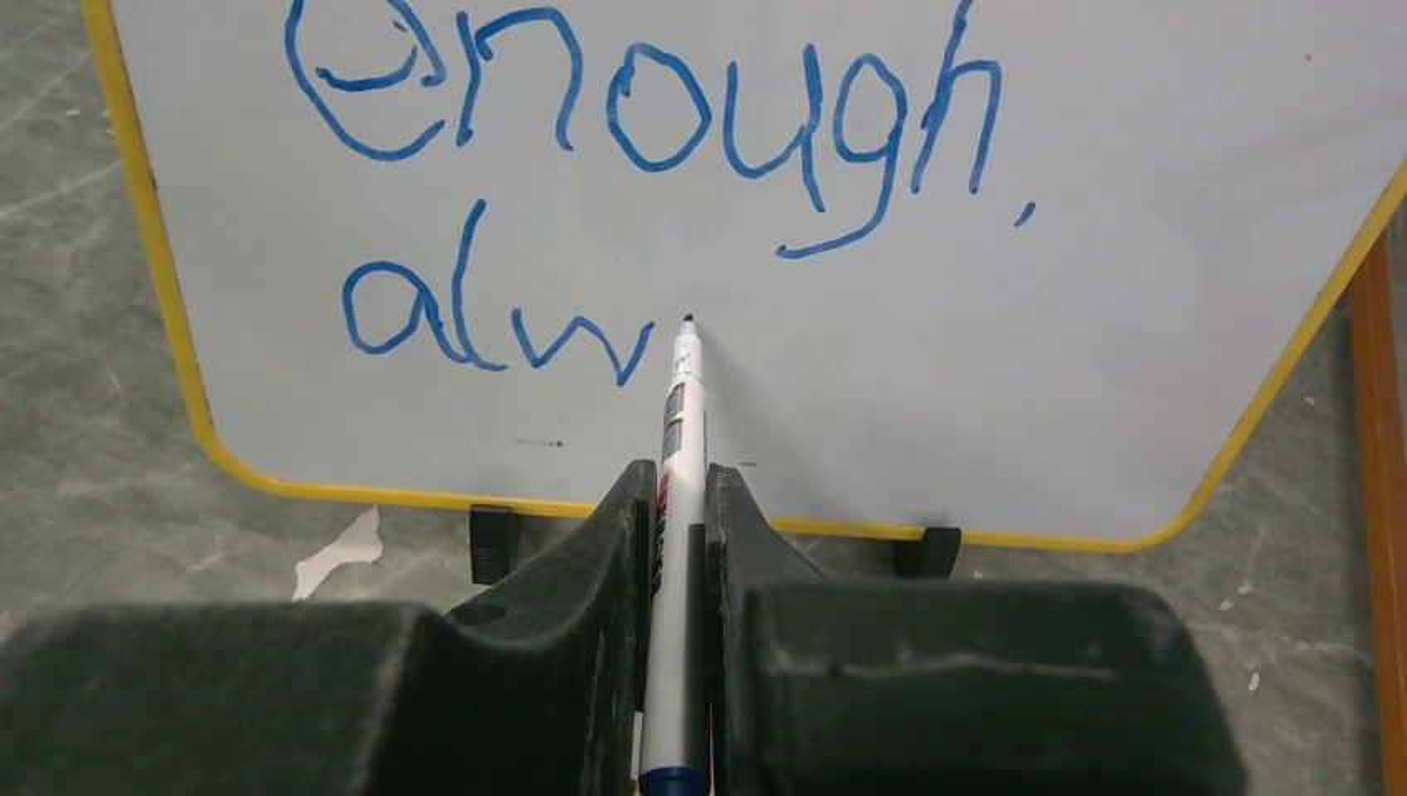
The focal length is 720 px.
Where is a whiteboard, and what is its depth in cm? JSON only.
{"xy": [1004, 223], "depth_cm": 20.5}
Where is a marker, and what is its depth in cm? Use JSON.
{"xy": [676, 679], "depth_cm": 9.8}
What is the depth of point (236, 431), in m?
0.223
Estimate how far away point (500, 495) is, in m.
0.243
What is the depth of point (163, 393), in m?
0.259
